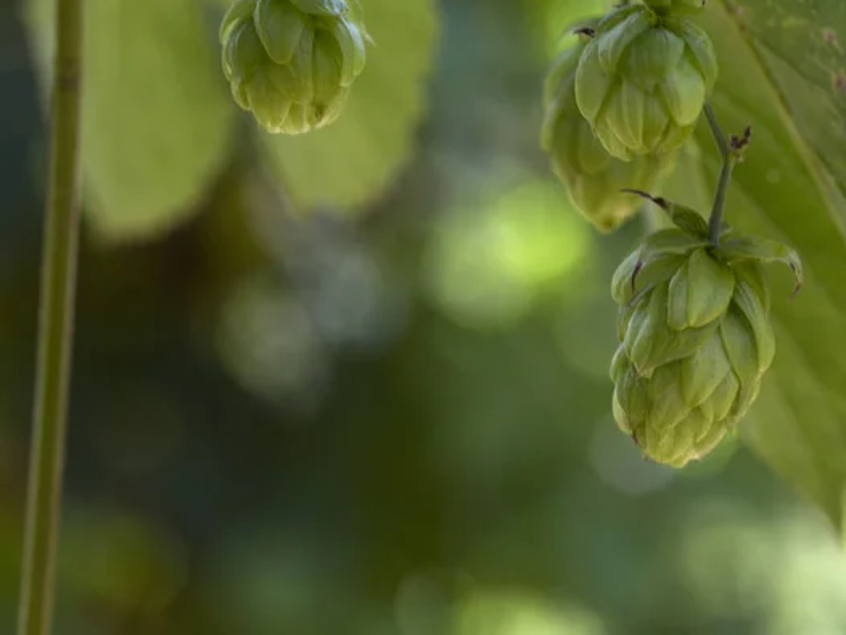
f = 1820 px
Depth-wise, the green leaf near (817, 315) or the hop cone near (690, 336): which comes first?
The hop cone
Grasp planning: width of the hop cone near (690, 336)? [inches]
Around 0.9 in
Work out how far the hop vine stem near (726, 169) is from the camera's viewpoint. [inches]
Around 11.1 in
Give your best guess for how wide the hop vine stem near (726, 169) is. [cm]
Around 0.2 cm
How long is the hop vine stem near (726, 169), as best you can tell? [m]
Around 0.021 m
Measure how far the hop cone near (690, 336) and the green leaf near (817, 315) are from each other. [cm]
Around 6.5 cm
